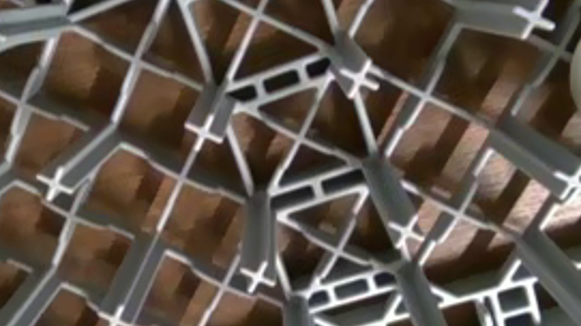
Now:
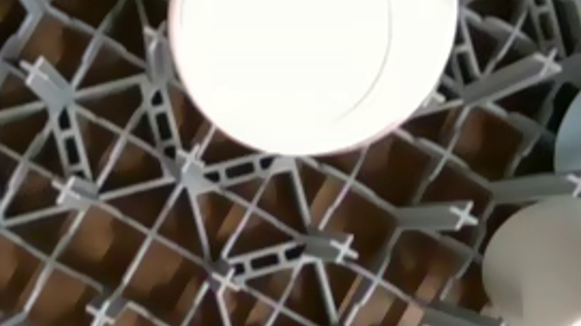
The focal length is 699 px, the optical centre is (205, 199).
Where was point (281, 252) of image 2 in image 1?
[302, 68]
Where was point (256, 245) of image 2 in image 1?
[270, 62]
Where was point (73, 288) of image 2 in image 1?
[59, 130]
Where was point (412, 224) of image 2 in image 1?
[472, 21]
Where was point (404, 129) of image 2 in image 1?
out of view
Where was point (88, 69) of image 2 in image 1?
out of view
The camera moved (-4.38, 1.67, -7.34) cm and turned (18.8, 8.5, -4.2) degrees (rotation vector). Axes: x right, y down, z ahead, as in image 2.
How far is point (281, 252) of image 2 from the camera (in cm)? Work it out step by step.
Same point in image 1: (302, 68)
Lens distortion: small
With the camera's turn undone = (302, 68) rotated by (-18.8, -8.5, 4.2) degrees = (197, 303)
Disparity in x = 197 - 281 = -84 px
Pixels from centre = 197 - 205 = -8 px
Depth = (focal length * move right - pixels from centre * move ahead) / disparity = (699 * (-4.38) - (-8) * (-7.34)) / (-84) = (-3061.62 - 58.72) / (-84) = -3120.34 / (-84) = 37.1 cm
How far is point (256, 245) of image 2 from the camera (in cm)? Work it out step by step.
Same point in image 1: (270, 62)
Lens distortion: small
With the camera's turn undone = (270, 62) rotated by (-18.8, -8.5, 4.2) degrees = (166, 295)
Disparity in x = 166 - 256 = -90 px
Pixels from centre = 166 - 205 = -39 px
Depth = (focal length * move right - pixels from centre * move ahead) / disparity = (699 * (-4.38) - (-39) * (-7.34)) / (-90) = (-3061.62 - 286.26) / (-90) = -3347.88 / (-90) = 37.2 cm
